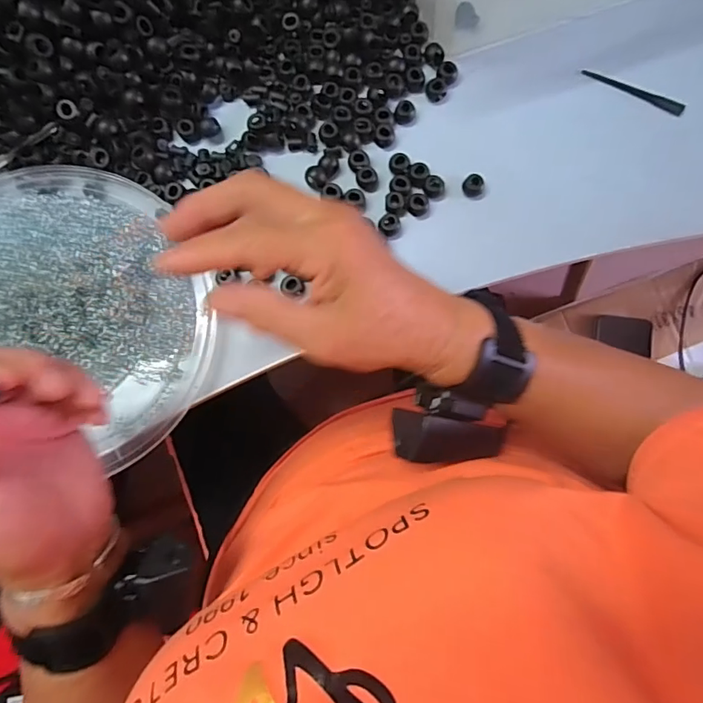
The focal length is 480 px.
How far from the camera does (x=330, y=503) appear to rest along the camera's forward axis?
0.943 feet

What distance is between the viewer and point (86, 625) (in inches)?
10.48

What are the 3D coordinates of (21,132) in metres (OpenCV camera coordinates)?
(-0.247, -0.165, 0.361)

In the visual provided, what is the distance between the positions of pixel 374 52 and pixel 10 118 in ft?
0.925

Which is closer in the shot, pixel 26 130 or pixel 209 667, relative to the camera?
pixel 209 667

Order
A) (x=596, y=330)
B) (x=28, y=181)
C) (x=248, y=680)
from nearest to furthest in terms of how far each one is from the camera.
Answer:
(x=248, y=680)
(x=28, y=181)
(x=596, y=330)

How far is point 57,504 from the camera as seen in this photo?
0.838ft

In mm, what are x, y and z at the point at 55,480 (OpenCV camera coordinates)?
(-156, 68, 259)

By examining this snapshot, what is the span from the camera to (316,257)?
0.210 metres

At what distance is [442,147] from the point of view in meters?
0.408

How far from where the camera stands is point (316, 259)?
21.0 centimetres

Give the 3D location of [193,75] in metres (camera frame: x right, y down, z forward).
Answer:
(-0.126, -0.222, 0.382)

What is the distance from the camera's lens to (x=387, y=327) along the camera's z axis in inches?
9.00

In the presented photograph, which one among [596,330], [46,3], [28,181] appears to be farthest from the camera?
[596,330]

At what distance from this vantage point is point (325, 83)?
0.391 meters

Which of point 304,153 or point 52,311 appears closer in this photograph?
point 52,311

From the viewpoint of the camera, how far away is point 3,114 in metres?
0.349

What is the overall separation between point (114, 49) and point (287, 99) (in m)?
0.131

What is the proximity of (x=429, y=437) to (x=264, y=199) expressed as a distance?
0.501 feet

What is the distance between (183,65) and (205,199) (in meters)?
0.228

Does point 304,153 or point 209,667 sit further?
point 304,153

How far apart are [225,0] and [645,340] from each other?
0.604 m

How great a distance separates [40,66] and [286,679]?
41.6 cm
